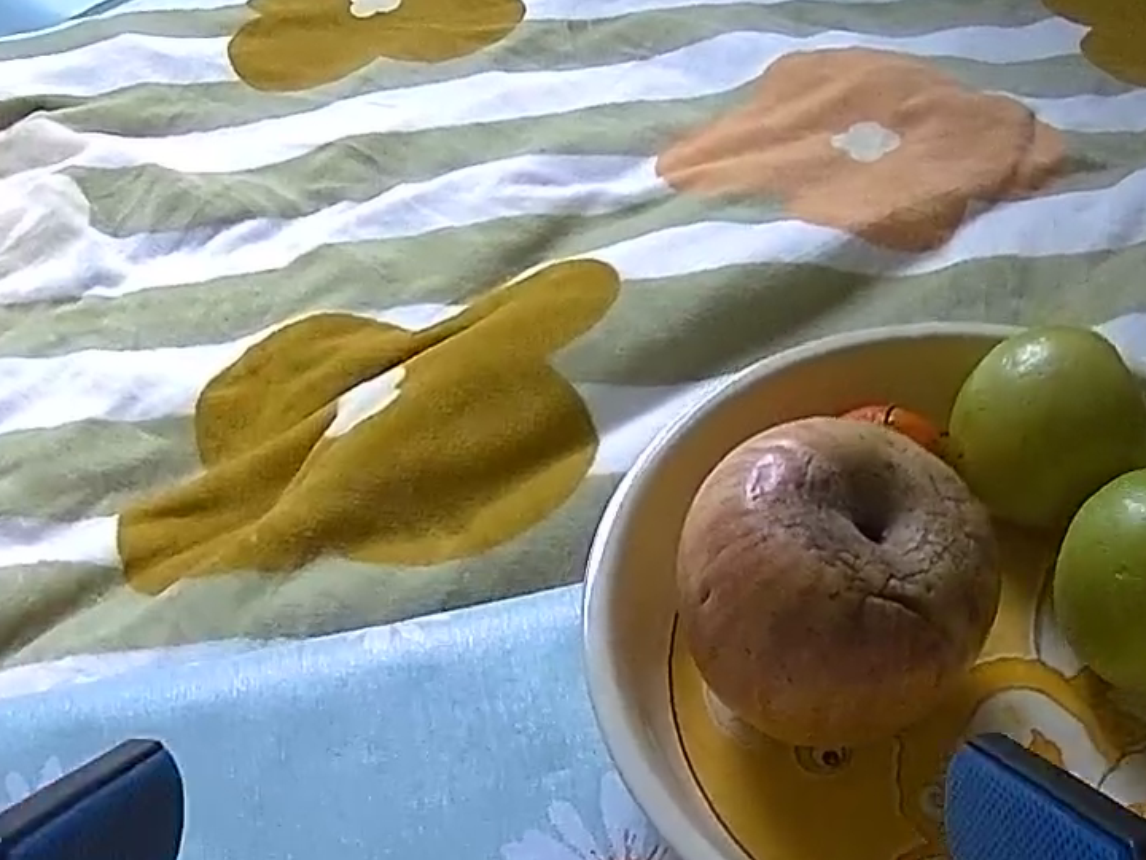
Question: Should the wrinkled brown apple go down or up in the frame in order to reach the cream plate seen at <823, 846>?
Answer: down

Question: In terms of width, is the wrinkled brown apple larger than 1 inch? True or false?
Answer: true

